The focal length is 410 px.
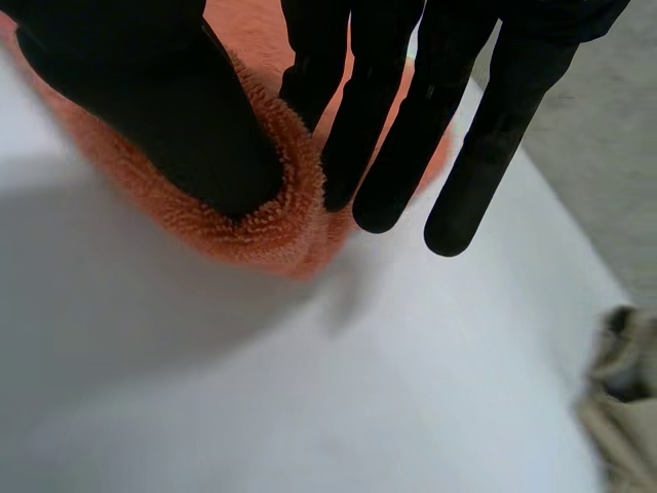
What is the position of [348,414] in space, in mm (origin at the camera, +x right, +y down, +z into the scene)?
(8, 62, 145)

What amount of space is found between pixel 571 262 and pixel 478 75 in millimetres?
321

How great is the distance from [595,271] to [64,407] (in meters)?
0.60

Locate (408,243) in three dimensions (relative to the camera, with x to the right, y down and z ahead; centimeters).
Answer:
(4.7, 0.0, 23.1)

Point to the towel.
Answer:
(267, 231)

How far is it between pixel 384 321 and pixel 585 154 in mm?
534

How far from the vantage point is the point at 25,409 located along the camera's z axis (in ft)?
0.29

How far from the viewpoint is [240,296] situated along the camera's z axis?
0.14 metres

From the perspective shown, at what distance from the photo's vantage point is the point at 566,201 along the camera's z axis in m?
0.59

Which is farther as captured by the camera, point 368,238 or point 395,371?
point 368,238

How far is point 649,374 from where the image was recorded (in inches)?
10.52

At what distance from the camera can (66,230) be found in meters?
0.11

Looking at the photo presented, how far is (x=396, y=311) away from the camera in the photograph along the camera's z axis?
193 mm

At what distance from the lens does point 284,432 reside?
126mm

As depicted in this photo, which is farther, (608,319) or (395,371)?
(608,319)

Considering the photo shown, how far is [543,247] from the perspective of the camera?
409mm

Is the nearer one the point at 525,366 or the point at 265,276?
the point at 265,276

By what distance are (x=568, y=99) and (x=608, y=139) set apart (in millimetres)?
76
